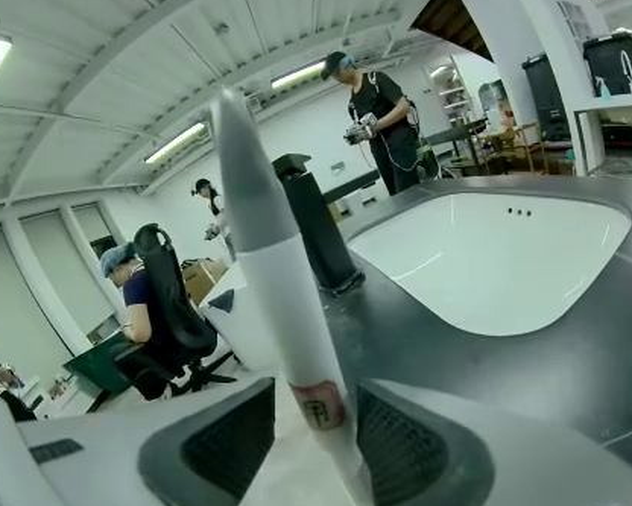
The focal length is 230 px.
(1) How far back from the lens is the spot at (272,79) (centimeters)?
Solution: Its depth is about 295.1 cm.
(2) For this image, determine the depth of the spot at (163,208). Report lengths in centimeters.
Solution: The camera is 430.2 cm from the spot at (163,208).
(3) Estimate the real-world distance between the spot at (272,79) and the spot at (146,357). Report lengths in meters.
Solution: Looks like 3.674 m.
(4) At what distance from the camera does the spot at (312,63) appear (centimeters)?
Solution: 290.9 cm from the camera.
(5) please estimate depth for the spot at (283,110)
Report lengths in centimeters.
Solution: That's 406.2 cm.
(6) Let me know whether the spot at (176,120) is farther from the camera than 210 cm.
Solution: yes
